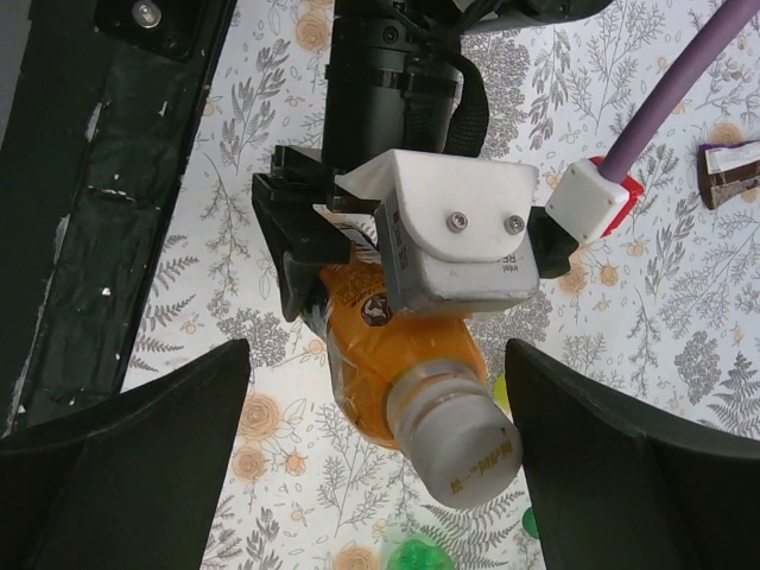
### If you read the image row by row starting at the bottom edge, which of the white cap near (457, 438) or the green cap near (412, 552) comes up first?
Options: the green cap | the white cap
the green cap

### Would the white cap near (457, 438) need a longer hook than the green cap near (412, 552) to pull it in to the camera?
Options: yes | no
no

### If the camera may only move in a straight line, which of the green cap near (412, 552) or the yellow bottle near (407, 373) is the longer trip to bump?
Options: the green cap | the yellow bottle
the green cap

